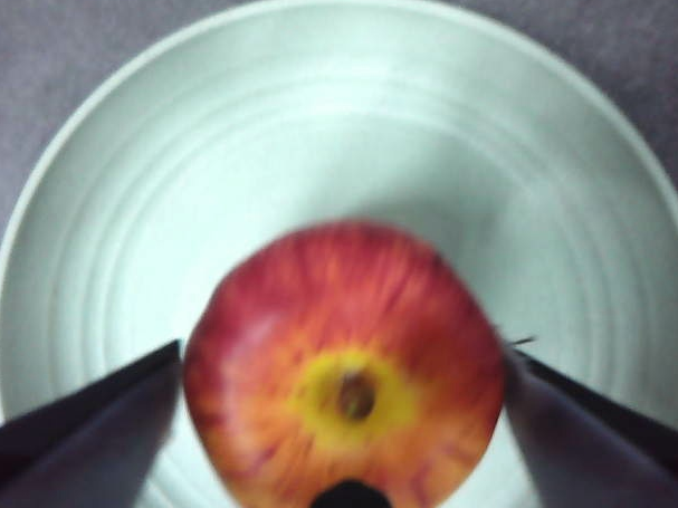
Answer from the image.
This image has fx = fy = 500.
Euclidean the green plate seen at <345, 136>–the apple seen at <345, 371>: 9.2 centimetres
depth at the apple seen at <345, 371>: 9.2 centimetres
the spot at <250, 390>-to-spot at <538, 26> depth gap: 6.6 centimetres
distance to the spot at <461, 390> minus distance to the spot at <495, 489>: -5.9 centimetres
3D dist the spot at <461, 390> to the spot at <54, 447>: 7.0 centimetres
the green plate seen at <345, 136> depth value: 16.3 centimetres
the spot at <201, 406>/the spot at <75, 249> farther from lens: the spot at <75, 249>
